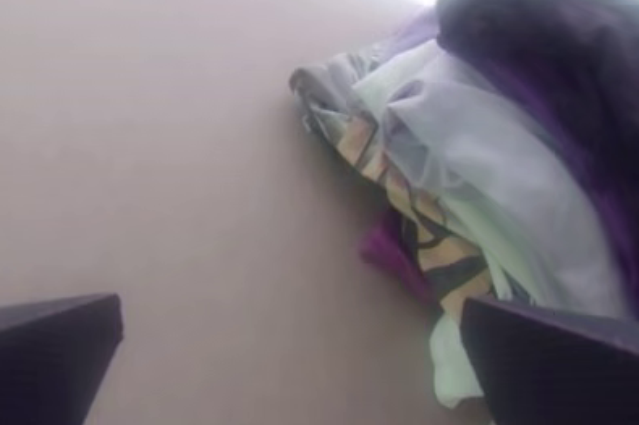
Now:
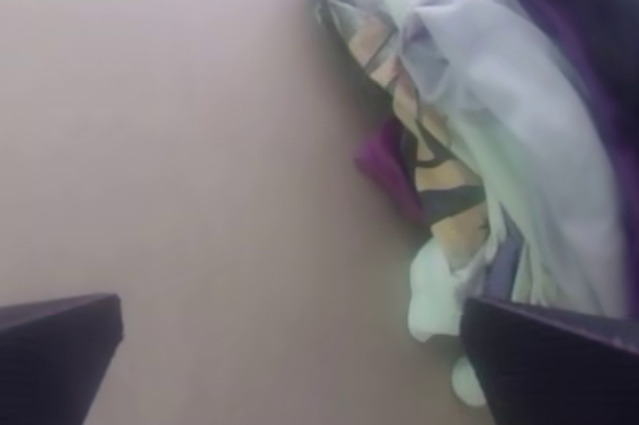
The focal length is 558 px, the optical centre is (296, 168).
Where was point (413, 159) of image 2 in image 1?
[414, 243]
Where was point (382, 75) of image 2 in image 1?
[372, 170]
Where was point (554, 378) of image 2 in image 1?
on the gripper
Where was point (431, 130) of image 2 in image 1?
[425, 212]
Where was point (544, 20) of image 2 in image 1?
[508, 88]
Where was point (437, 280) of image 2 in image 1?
[456, 349]
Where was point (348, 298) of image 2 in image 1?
[373, 380]
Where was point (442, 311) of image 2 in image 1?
[466, 375]
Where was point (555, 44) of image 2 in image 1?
[522, 109]
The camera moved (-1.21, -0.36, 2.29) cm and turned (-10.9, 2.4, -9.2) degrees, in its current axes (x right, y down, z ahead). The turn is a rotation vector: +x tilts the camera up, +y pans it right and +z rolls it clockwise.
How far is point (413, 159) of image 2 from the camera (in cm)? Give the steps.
Match in image 1: (414, 243)
Lens distortion: small
Without the rotation = (414, 243) rotated by (10.9, -2.4, 9.2) degrees = (384, 152)
Parallax in x = 384 - 413 = -29 px
Pixels from centre = 384 - 296 = 88 px
Depth = (focal length × move right - pixels from centre × move ahead) / parallax = (558 × (-1.21) - 88 × 2.29) / (-29) = (-675.18 - 201.52) / (-29) = -876.7 / (-29) = 30.2 cm
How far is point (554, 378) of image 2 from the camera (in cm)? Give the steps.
Match in image 1: it moves with the camera, so can't triangulate
Depth ≈ 7.2 cm
